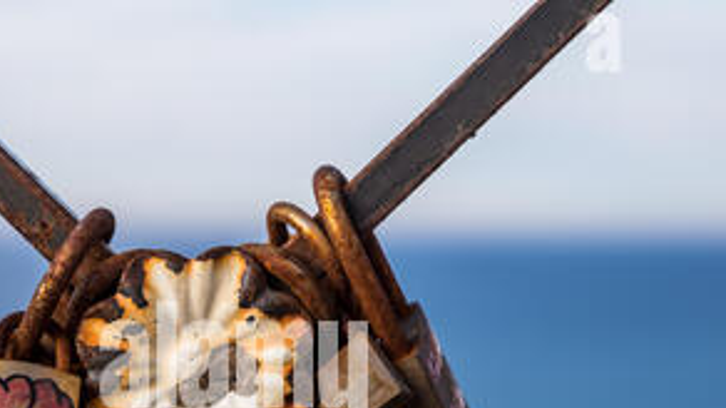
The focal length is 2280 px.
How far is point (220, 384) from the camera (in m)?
0.48
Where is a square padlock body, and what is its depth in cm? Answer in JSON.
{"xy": [436, 401], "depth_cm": 48.3}
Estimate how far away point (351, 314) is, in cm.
48.3
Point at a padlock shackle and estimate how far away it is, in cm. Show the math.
Location: (359, 262)
Edge pixels: (319, 167), (399, 357)
Apparent span = sqrt((399 - 319)^2 + (357 - 167)^2) = 206 px
Physical span: about 4.2 cm
Distance from the camera = focal length * physical span / apparent span = 2280 * 4.2 / 206 = 46.5 cm
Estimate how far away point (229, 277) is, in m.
0.48
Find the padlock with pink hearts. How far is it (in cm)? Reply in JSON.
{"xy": [26, 404], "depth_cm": 47.6}
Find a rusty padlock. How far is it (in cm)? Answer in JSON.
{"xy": [401, 337], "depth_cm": 47.6}
